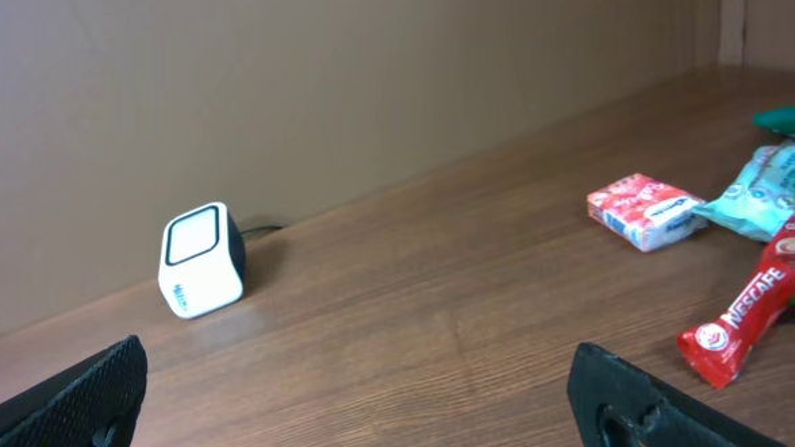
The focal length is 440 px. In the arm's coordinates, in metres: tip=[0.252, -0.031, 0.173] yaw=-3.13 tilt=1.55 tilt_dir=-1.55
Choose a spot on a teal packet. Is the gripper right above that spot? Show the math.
Teal packet: at (755, 205)
Spot straight below the gripper: below the picture
Offset right in the picture ≈ 0.232 m
Offset up in the picture ≈ 0.200 m
Picture right, in the arm's axes = (cos(yaw), sin(yaw)) = (cos(-3.13), sin(-3.13)) = (-1.000, -0.012)
Picture up, in the arm's axes = (-sin(yaw), cos(yaw)) = (0.012, -1.000)
Move = offset right × picture right + offset up × picture up = 0.232 × (-1.000, -0.012) + 0.200 × (0.012, -1.000) = (-0.230, -0.203) m
Goal = tip + move = (0.252, -0.031) + (-0.230, -0.203) = (0.022, -0.234) m
Distance to move = √((-0.230)² + (-0.203)²) = 0.307 m
Lined up (within 0.02 m)? 0.307 ≥ 0.02, so no
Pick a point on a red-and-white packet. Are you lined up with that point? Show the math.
Red-and-white packet: at (715, 345)
Spot straight below the gripper: below the picture
Offset right in the picture ≈ 0.151 m
Offset up in the picture ≈ 0.118 m
Picture right, in the arm's axes = (cos(yaw), sin(yaw)) = (cos(-3.13), sin(-3.13)) = (-1.000, -0.012)
Picture up, in the arm's axes = (-sin(yaw), cos(yaw)) = (0.012, -1.000)
Move = offset right × picture right + offset up × picture up = 0.151 × (-1.000, -0.012) + 0.118 × (0.012, -1.000) = (-0.150, -0.120) m
Goal = tip + move = (0.252, -0.031) + (-0.150, -0.120) = (0.102, -0.151) m
Distance to move = √((-0.150)² + (-0.120)²) = 0.192 m
Lined up (within 0.02 m)? 0.192 ≥ 0.02, so no
